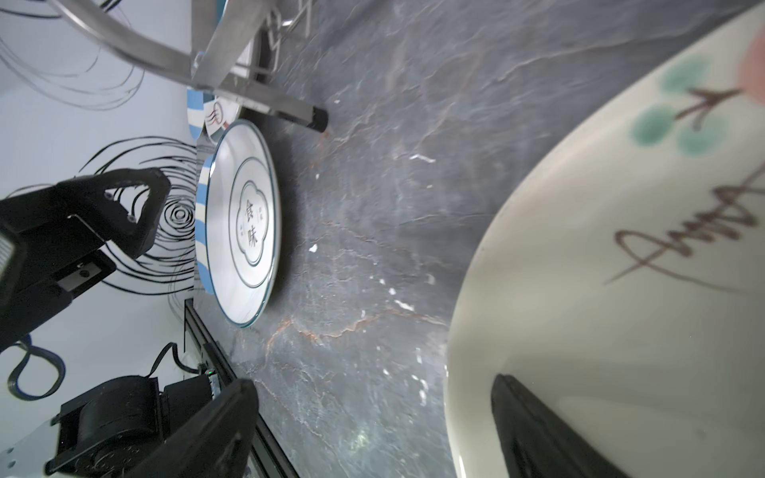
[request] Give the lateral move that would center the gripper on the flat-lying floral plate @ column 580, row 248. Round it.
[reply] right 6 cm
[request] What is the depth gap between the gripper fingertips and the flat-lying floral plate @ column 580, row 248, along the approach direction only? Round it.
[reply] 1 cm
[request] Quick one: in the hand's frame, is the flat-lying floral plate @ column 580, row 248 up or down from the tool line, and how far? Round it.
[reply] up 5 cm
